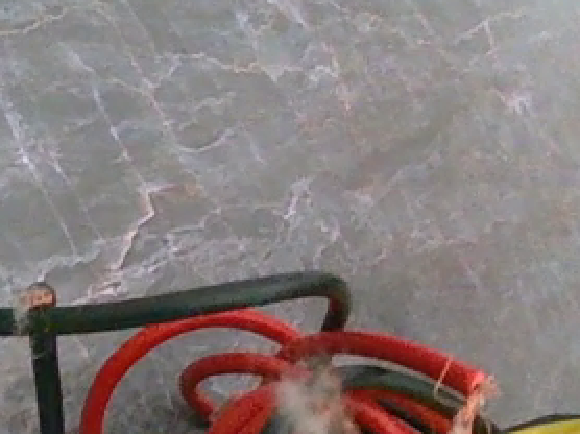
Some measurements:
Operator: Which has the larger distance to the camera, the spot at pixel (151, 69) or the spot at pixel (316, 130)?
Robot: the spot at pixel (316, 130)
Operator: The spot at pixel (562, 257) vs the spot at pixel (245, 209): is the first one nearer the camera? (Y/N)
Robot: N
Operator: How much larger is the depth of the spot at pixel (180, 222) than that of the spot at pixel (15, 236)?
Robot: 3.0 cm
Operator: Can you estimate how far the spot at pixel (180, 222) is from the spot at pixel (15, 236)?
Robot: 3.7 cm
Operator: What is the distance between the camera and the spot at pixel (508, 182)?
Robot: 28.6 cm
